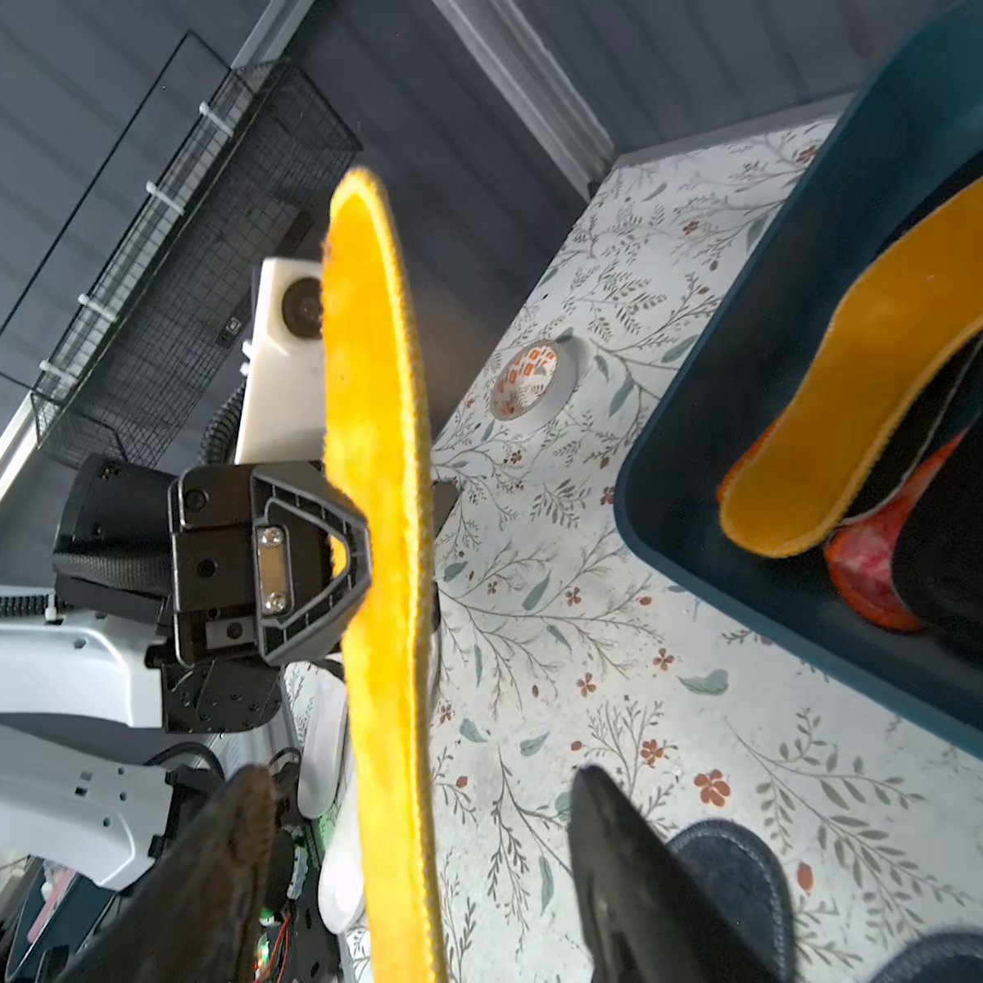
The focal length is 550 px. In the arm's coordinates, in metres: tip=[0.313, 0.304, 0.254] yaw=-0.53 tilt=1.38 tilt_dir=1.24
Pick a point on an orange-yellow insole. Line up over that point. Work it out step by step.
Orange-yellow insole: pixel (914, 342)
Spot straight below the gripper: below the image
Offset right in the image ≈ 0.142 m
Offset up in the image ≈ 0.206 m
Image right, in the arm's axes = (cos(yaw), sin(yaw)) = (cos(-0.53), sin(-0.53)) = (0.863, -0.506)
Image up, in the arm's axes = (-sin(yaw), cos(yaw)) = (0.506, 0.863)
Move = offset right · image right + offset up · image up = 0.142 · (0.863, -0.506) + 0.206 · (0.506, 0.863) = (0.227, 0.106) m
Target = tip + move = (0.313, 0.304) + (0.227, 0.106) = (0.540, 0.410) m
Distance to move = √(0.227² + 0.106²) = 0.251 m
Already lined up (within 0.02 m)? 0.251 ≥ 0.02, so no
